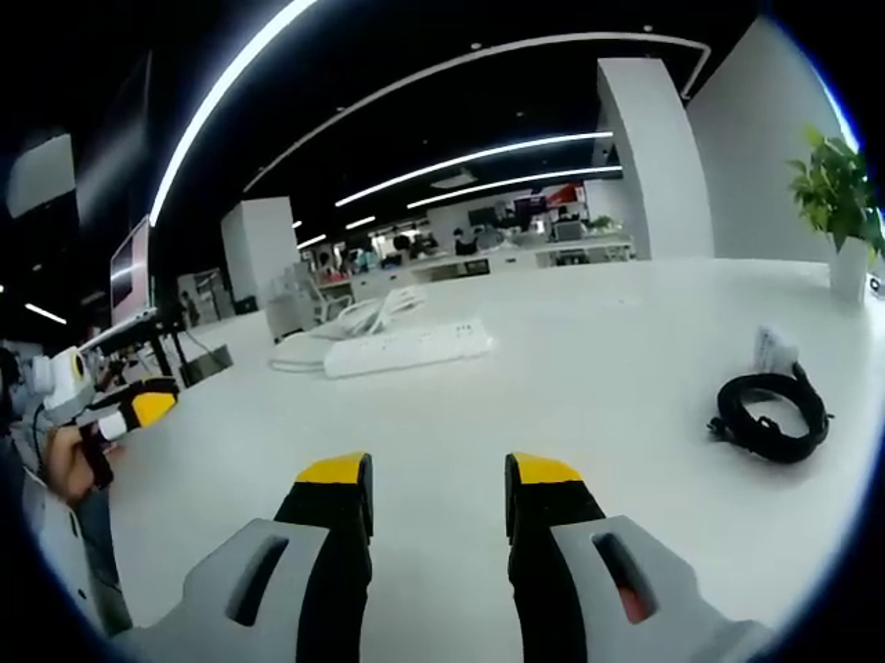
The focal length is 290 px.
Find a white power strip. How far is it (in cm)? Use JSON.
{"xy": [407, 348], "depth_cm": 33.5}
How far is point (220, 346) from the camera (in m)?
1.589
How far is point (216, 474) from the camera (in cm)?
17.4
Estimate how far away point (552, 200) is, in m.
4.411
